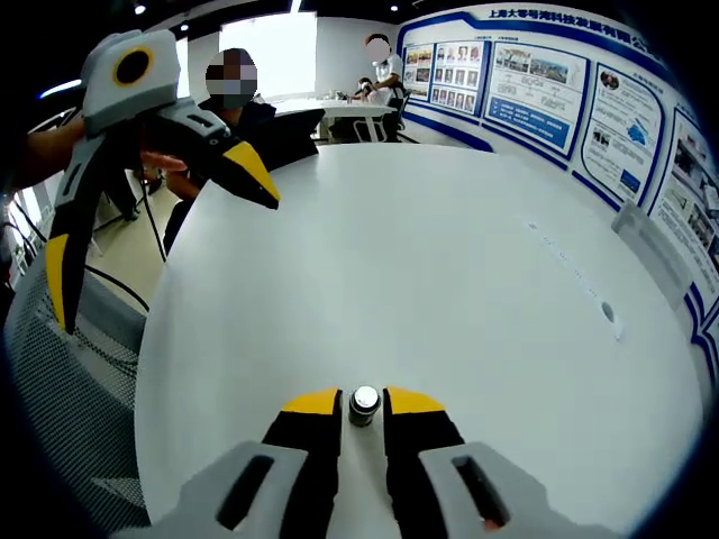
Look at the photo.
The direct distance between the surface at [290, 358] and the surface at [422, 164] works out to 51.3 cm.
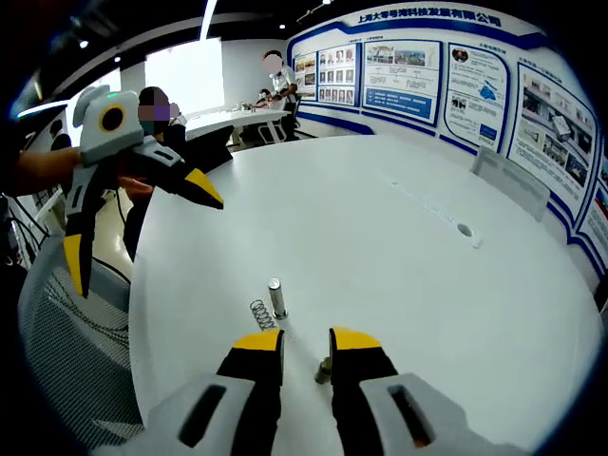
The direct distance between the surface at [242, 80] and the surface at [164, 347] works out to 465.4 cm.
